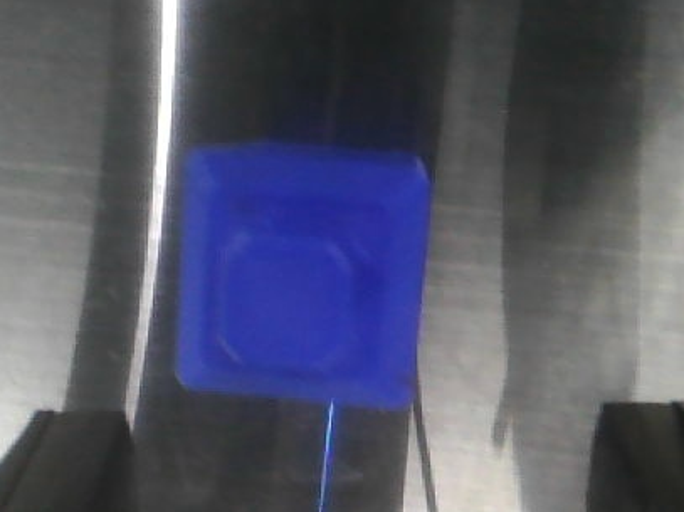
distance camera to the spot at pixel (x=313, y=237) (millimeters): 149
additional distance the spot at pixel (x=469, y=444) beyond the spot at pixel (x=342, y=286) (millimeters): 77
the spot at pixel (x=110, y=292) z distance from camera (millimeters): 230
